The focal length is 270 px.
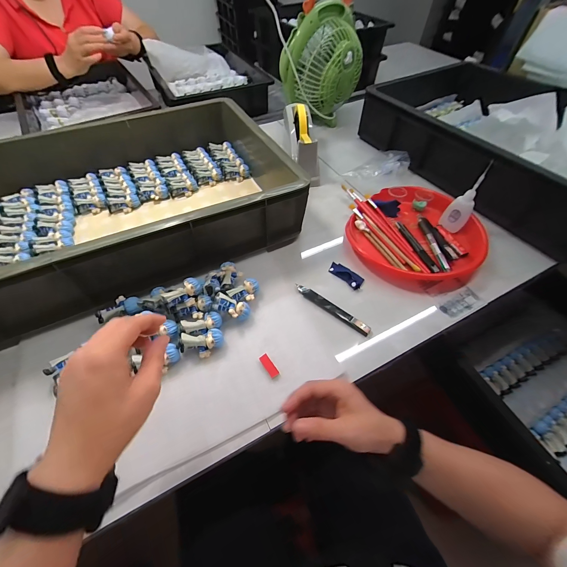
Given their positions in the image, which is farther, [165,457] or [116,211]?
[116,211]

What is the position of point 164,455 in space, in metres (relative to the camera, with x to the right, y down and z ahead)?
(-0.137, 0.196, 0.310)

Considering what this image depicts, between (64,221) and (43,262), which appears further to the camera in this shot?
(64,221)

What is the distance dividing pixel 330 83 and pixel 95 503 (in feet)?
2.912

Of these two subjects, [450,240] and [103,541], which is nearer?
[450,240]

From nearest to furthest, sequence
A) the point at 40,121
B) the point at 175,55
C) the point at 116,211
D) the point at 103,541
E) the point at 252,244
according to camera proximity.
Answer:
the point at 252,244 → the point at 116,211 → the point at 103,541 → the point at 40,121 → the point at 175,55

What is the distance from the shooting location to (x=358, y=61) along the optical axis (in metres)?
0.714

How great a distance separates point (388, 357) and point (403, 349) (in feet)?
0.083

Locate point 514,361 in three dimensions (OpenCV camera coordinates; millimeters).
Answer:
(535, 180, 626)

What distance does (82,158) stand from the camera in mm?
618

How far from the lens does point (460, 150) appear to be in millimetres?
525

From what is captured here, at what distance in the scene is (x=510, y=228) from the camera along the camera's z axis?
553 millimetres

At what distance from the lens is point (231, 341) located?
40.6 centimetres

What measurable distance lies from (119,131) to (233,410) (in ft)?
2.105

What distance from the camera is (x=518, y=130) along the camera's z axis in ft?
1.821

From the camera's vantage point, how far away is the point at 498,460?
29.9 centimetres

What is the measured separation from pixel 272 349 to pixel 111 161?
59.3 cm

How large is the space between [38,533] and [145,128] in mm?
710

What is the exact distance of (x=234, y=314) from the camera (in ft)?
1.301

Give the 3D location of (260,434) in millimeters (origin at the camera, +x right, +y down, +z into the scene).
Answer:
(-29, 187, 337)

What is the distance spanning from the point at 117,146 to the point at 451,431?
1.023m

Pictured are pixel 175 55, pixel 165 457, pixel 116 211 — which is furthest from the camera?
pixel 175 55

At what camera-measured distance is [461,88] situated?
0.824m
